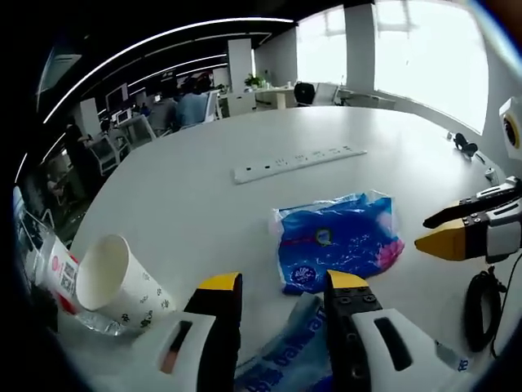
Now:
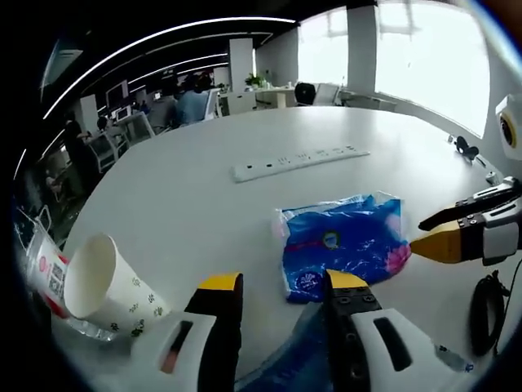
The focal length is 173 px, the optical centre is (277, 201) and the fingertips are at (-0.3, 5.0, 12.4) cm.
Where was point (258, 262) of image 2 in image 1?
[255, 258]
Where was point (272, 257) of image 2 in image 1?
[268, 253]
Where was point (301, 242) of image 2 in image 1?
[296, 238]
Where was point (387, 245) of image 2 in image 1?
[379, 241]
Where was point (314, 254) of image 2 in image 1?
[308, 250]
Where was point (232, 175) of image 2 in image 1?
[232, 178]
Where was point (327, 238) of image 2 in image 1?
[320, 235]
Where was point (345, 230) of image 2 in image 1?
[337, 227]
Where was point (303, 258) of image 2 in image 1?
[297, 253]
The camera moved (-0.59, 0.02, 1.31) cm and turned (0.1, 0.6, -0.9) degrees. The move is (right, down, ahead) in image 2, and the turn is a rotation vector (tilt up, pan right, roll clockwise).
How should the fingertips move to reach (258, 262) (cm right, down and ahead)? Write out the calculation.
Match in image 1: (255, 258)
Lens distortion: small
Without the rotation = (255, 258) rotated by (-0.1, -0.6, 0.9) degrees = (252, 258)
Shift in x = 252 - 258 = -6 px, too small to triangulate
Depth ~ 15.4 cm
Right of the camera ~ -1.8 cm
Down from the camera ~ 5.7 cm
From the fingertips = (right, down, depth) - fingertips = (-1.8, 5.7, 15.4) - (-0.3, 5.0, 12.4) = (-1.5, 0.7, 3.0) cm
Between the fingers? no
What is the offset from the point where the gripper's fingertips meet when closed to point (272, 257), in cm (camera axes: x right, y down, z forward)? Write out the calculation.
Match in image 1: (268, 253)
Lens distortion: small
Without the rotation = (268, 253) rotated by (-0.1, -0.6, 0.9) degrees = (265, 253)
Shift in x = 265 - 272 = -7 px, too small to triangulate
Depth ~ 15.8 cm
Right of the camera ~ -0.5 cm
Down from the camera ~ 5.4 cm
From the fingertips = (right, down, depth) - fingertips = (-0.5, 5.4, 15.8) - (-0.3, 5.0, 12.4) = (-0.2, 0.4, 3.4) cm
Between the fingers? no
